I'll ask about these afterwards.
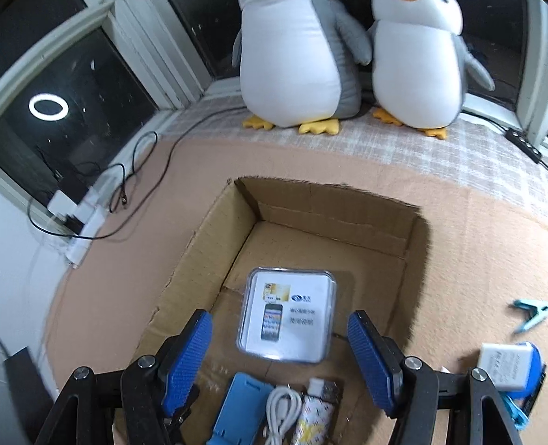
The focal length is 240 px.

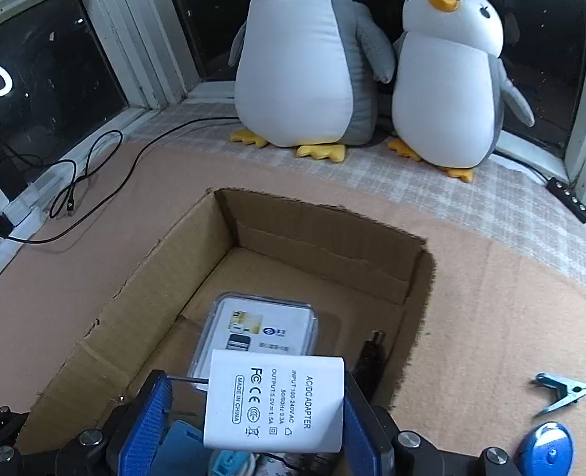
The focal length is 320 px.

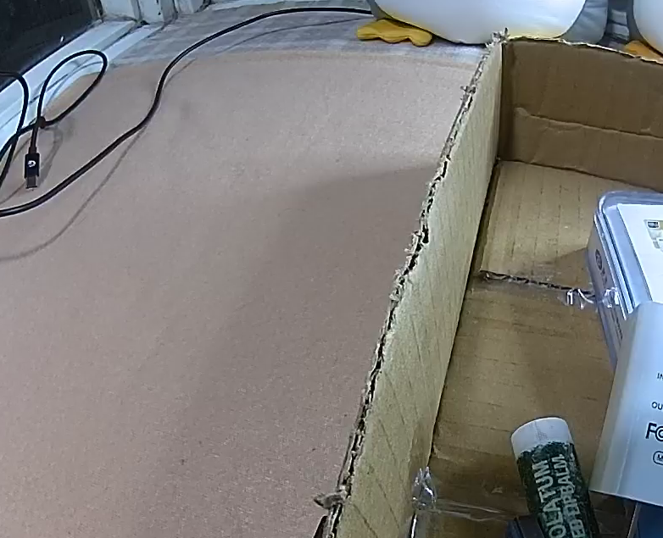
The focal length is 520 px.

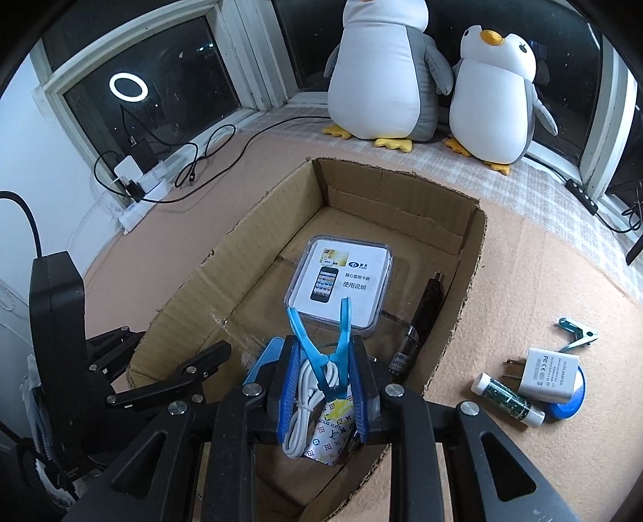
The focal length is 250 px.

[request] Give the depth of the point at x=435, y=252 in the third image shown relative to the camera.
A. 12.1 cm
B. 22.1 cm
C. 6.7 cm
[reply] A
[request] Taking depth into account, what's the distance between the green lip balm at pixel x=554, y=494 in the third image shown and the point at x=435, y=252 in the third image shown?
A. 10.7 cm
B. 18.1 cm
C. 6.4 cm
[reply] C
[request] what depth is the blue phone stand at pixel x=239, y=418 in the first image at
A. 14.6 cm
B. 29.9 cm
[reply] A
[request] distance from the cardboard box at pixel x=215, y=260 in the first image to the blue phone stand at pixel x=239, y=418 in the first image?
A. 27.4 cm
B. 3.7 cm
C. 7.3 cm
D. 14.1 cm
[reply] D
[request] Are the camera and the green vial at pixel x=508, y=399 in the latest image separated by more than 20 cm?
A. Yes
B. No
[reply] B
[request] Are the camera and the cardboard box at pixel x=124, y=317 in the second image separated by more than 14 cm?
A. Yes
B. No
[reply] A
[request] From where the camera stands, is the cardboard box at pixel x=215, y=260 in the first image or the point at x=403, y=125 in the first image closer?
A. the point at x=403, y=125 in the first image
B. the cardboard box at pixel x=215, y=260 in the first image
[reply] B
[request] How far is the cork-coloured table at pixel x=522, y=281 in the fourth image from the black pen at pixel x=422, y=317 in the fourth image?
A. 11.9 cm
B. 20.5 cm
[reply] A
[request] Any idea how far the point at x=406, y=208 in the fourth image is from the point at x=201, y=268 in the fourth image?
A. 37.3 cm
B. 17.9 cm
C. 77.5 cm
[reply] B
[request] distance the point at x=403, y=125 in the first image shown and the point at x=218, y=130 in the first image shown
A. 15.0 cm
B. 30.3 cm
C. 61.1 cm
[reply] B
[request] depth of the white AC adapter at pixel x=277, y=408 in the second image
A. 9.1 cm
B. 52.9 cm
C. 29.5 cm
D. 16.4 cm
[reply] A
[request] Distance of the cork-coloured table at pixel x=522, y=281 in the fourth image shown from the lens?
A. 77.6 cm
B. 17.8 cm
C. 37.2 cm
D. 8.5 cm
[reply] B
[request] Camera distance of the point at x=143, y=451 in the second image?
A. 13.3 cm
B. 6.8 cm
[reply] B
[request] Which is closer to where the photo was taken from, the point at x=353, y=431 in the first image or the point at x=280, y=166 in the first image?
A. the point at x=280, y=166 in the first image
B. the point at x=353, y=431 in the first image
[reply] B
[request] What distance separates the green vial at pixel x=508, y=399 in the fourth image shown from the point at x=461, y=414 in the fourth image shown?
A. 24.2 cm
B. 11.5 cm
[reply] B
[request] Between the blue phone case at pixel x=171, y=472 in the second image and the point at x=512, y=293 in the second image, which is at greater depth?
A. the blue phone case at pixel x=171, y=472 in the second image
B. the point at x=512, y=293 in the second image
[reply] B
